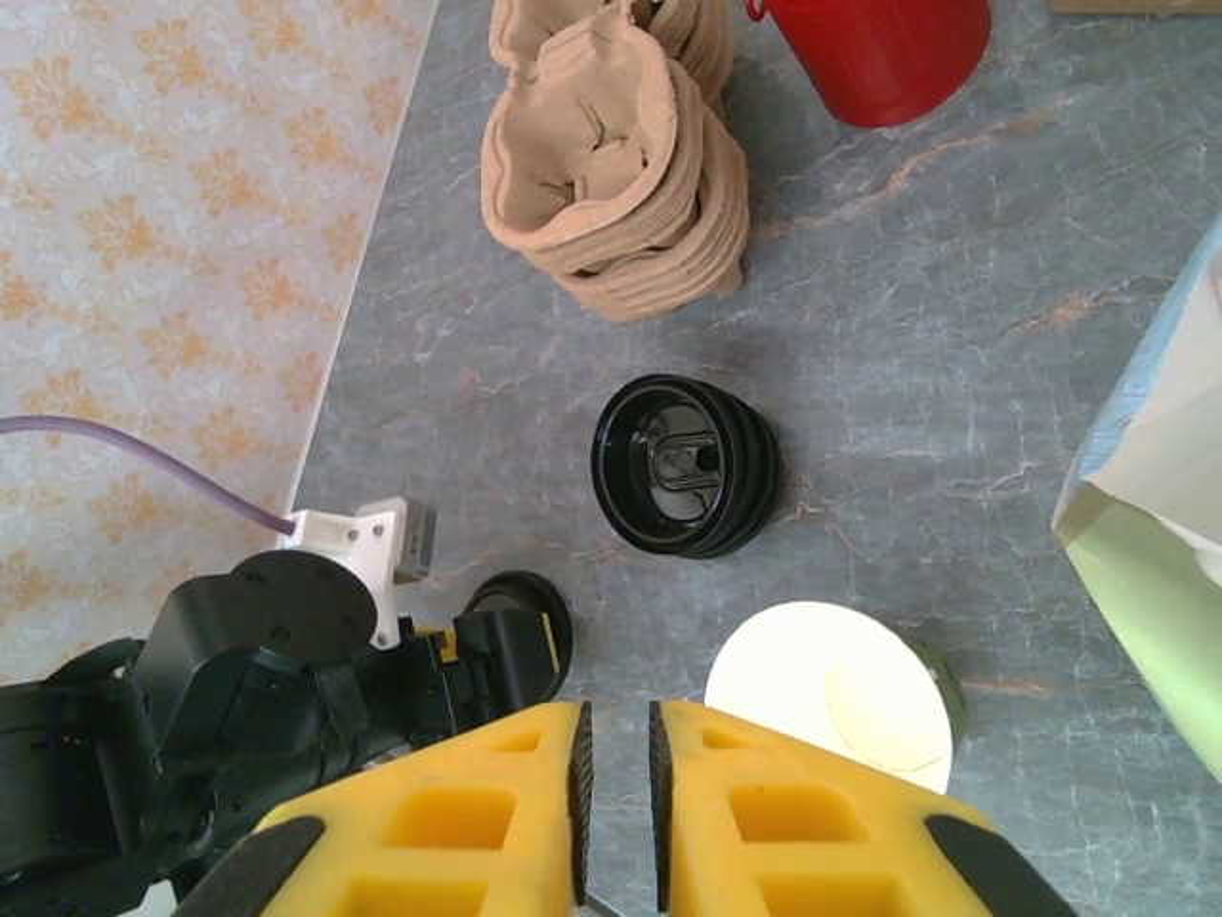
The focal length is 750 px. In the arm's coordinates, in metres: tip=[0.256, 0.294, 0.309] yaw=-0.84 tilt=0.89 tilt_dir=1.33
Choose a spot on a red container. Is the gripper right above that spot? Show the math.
Red container: at (884, 62)
Where the gripper would land: (1003, 664)
Gap right in the image ~ -0.012 m
Gap up in the image ~ 0.279 m
Image right, in the arm's axes = (cos(yaw), sin(yaw)) = (cos(-0.84), sin(-0.84)) = (0.667, -0.745)
Image up, in the arm's axes = (-sin(yaw), cos(yaw)) = (0.745, 0.667)
Move = gap right * image right + gap up * image up = -0.012 * (0.667, -0.745) + 0.279 * (0.745, 0.667) = (0.200, 0.195) m
Goal = tip + move = (0.256, 0.294) + (0.200, 0.195) = (0.456, 0.489) m
Distance to move = sqrt(0.200**2 + 0.195**2) = 0.279 m
Lined up (within 0.02 m)? 0.279 >= 0.02, so no
